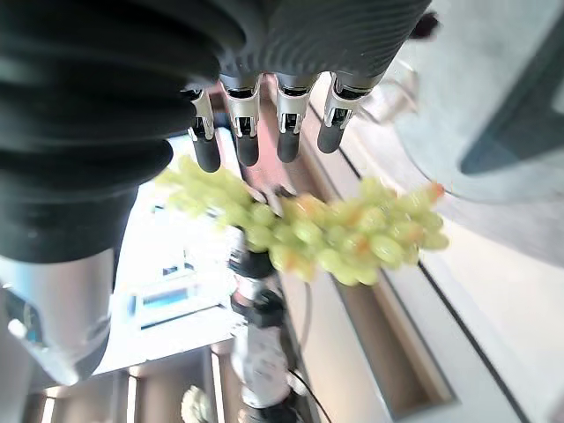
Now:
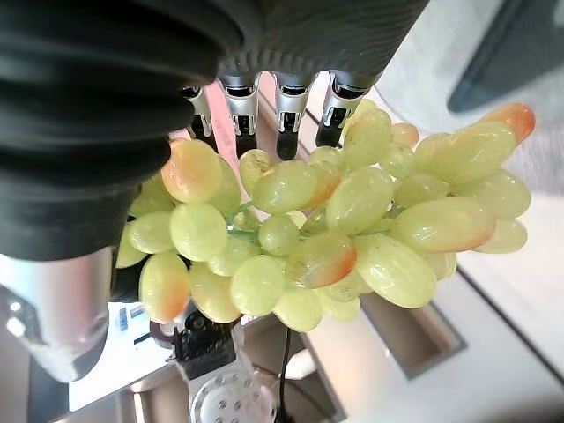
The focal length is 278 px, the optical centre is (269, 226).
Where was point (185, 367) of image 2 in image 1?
[245, 319]
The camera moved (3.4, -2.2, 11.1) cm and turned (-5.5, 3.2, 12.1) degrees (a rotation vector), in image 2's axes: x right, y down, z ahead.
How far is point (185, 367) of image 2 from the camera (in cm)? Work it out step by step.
Same point in image 1: (245, 319)
Lens distortion: small
With the camera's turn undone = (245, 319) rotated by (5.5, -3.2, -12.1) degrees = (247, 295)
Shift in y = 295 - 367 = -72 px
Pixels from centre = 295 - 226 = 69 px
Depth = (focal length × move down - pixels from centre × move ahead) / shift = (278 × (-2.2) - 69 × 11.1) / (-72) = (-611.6 - 765.9) / (-72) = -1377.5 / (-72) = 19.1 cm
